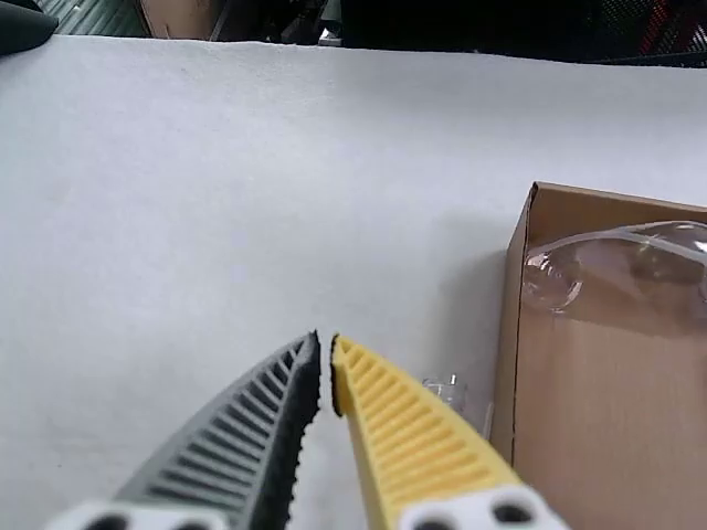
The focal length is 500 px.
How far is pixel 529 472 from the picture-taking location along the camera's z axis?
0.208 m

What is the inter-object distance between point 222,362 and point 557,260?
0.181 metres

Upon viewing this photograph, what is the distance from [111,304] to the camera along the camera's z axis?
0.834 ft

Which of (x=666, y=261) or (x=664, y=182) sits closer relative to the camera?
(x=666, y=261)

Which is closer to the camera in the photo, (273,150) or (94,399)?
(94,399)

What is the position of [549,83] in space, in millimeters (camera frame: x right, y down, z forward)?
(145, -133, 366)

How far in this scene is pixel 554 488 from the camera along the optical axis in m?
0.204

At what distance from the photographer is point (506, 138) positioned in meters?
0.331

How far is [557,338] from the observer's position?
9.61 inches

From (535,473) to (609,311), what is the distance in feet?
0.310

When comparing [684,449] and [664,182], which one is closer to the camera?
[684,449]

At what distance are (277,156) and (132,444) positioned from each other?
0.186 metres

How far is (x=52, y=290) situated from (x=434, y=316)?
0.197 metres

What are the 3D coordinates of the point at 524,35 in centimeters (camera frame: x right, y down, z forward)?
(15.7, -20.9, 45.7)

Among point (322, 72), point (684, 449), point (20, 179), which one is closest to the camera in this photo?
point (684, 449)

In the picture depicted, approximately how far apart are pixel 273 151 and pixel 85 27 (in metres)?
0.662

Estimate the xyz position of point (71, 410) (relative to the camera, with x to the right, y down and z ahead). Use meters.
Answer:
(-0.124, 0.064, 0.222)

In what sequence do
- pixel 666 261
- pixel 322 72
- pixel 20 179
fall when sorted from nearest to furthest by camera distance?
1. pixel 666 261
2. pixel 20 179
3. pixel 322 72

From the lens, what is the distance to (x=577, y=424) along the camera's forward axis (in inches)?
8.64

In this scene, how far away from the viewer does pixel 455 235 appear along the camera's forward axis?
283 millimetres

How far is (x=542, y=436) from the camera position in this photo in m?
0.216

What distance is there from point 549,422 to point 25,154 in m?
0.340

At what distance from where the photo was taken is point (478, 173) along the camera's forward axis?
1.023 feet
